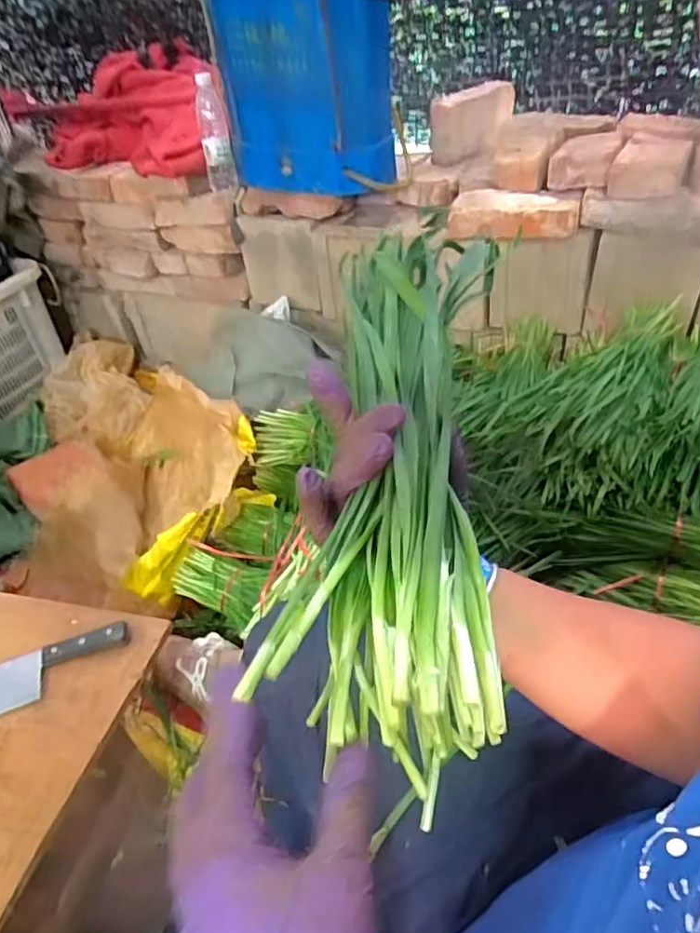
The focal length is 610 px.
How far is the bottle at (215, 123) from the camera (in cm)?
140.1
